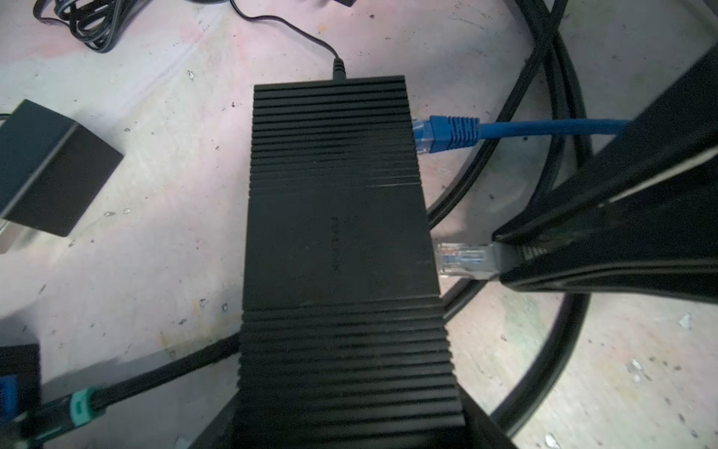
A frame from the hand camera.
* **Distance (point column 154, row 357, the blue plug at column 447, row 133):** 6.0 inches.
* **true distance point column 347, row 411 to point column 362, row 42:** 7.1 inches.
* **distance from point column 144, row 301 to point column 126, row 65:** 5.6 inches.
* **point column 144, row 301 camera distance:** 4.6 inches.
* **farther object (point column 126, row 65 | the blue plug at column 447, row 133):** Point column 126, row 65.
* **estimated depth of point column 347, row 411:** 2.5 inches.
* **sensor-to-point column 626, row 419 distance:** 3.9 inches.
